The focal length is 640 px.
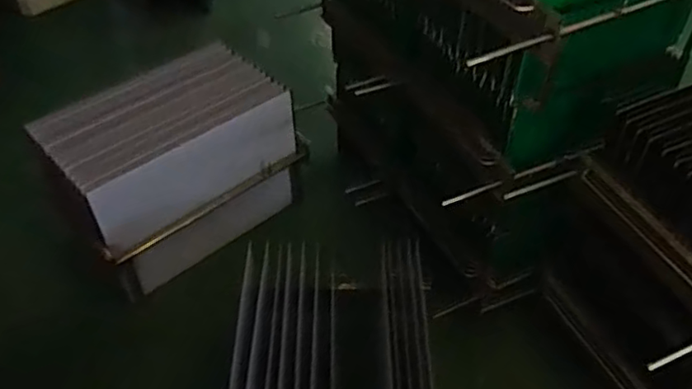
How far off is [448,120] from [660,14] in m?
0.483

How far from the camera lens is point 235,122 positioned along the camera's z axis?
5.633 ft

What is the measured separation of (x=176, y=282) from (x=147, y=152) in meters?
0.462

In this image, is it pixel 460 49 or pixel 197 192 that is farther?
pixel 197 192

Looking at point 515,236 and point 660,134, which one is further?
point 515,236

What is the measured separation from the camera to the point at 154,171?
1.622 m

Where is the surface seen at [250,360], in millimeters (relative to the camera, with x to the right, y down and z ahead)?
(-171, 296, 1142)

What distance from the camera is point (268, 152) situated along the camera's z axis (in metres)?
1.848

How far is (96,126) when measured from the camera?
1.664 metres

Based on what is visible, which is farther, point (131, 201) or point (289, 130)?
point (289, 130)

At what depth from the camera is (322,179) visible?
2185 mm

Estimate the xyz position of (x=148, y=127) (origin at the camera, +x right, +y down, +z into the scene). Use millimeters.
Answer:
(-521, -177, 1692)

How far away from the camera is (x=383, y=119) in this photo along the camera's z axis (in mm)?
1839

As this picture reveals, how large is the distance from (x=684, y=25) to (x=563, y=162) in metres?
0.376

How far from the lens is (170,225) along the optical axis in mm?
1764

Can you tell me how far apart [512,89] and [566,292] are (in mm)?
508

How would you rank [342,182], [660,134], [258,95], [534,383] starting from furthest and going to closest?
[342,182]
[258,95]
[534,383]
[660,134]

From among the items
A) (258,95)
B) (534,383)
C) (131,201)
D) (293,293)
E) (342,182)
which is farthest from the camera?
(342,182)

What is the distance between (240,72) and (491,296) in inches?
37.01

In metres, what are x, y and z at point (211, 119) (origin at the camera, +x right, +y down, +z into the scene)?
(-0.362, -0.201, 1.728)

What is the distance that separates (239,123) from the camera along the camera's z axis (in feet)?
5.666

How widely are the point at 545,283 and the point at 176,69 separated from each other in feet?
3.889

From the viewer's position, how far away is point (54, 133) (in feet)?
5.305
